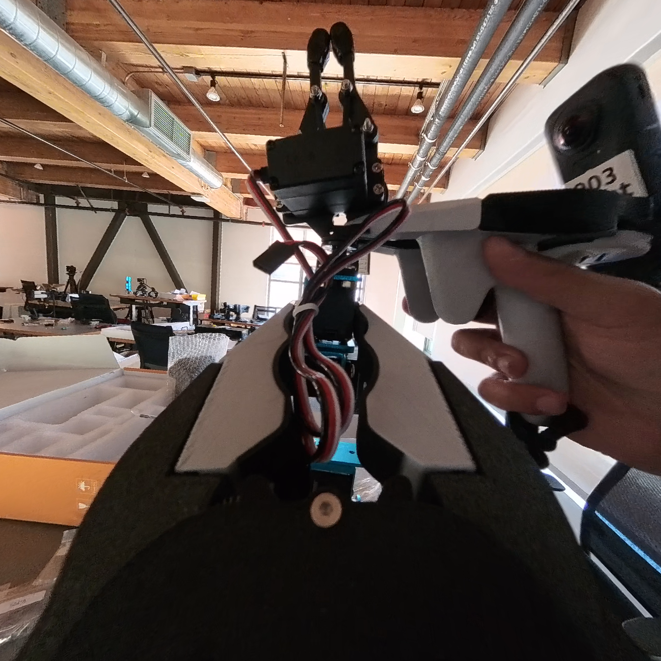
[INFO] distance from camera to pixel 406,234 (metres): 0.14
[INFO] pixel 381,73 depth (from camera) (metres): 2.27
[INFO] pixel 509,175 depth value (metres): 2.70
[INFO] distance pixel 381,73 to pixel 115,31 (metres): 2.11
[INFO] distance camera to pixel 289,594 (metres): 0.04
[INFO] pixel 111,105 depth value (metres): 2.41
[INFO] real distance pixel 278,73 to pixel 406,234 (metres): 3.58
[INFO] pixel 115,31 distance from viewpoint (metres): 2.16
